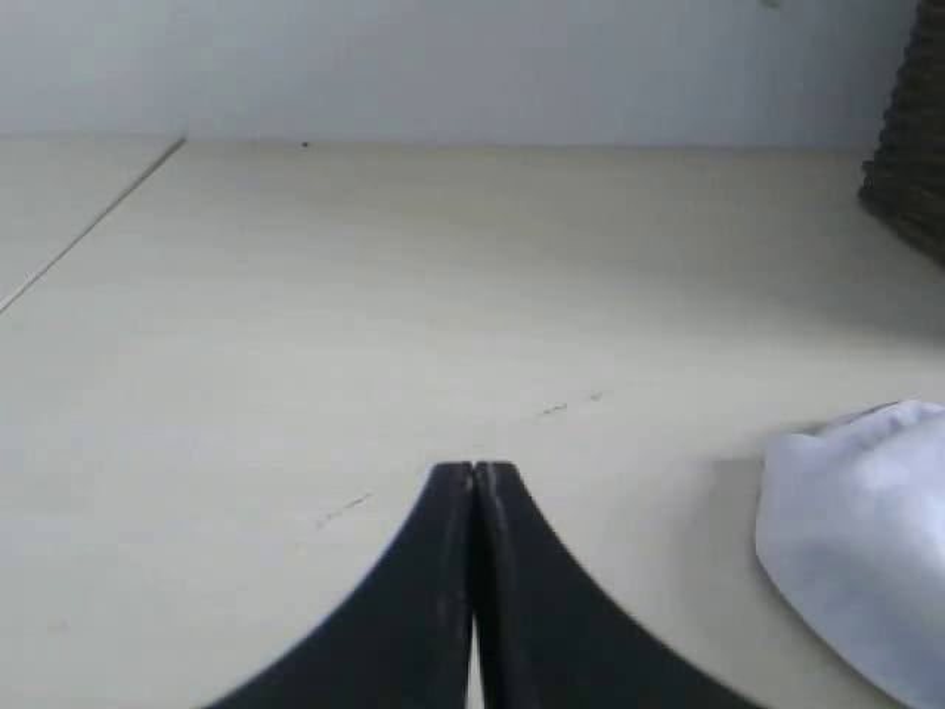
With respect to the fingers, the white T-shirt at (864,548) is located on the right.
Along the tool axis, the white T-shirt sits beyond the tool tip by 14.5 centimetres.
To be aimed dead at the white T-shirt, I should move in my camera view down.
